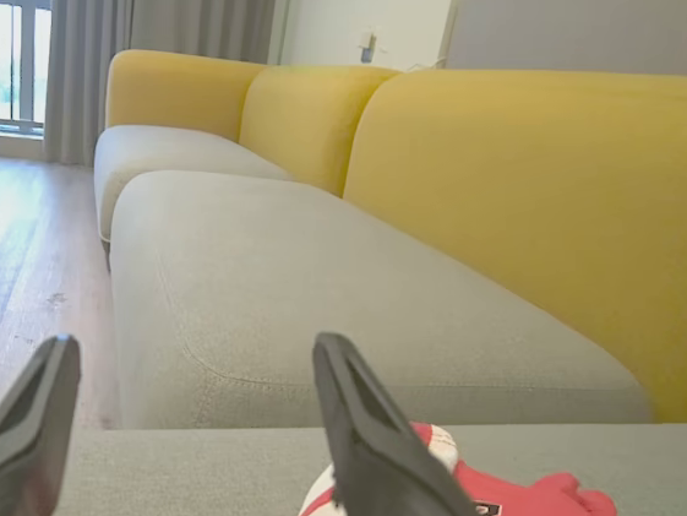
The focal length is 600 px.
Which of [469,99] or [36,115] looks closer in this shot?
[469,99]

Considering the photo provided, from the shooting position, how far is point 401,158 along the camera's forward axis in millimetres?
1437

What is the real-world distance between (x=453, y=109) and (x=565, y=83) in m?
0.237

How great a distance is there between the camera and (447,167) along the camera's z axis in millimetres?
1269

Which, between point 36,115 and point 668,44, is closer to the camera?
point 668,44

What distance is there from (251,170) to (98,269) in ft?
1.794

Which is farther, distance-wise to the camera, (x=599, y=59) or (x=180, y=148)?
(x=180, y=148)

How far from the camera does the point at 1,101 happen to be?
323.3cm

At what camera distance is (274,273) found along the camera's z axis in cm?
77.2

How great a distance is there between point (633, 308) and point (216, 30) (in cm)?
311.6

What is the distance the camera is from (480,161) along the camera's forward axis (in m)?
1.177

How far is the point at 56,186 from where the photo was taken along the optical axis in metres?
2.657

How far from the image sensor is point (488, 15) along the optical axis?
1.745m

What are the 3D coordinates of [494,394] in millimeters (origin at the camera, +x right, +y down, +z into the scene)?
(148, 139, 650)

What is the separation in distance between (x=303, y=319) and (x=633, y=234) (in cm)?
46.2

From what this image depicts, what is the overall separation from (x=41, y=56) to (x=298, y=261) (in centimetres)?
315.9

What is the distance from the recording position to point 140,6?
3.238 metres

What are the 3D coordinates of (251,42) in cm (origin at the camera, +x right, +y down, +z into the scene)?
(-53.3, -124.7, 353.6)

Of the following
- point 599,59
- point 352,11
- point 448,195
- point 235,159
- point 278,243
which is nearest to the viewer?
point 278,243

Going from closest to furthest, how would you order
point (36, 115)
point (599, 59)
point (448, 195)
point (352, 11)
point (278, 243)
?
point (278, 243), point (448, 195), point (599, 59), point (352, 11), point (36, 115)

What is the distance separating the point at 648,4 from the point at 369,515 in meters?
1.424

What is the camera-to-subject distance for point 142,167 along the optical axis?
5.304ft

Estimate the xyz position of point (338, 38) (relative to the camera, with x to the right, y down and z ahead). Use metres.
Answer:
(-0.033, -0.913, 2.640)
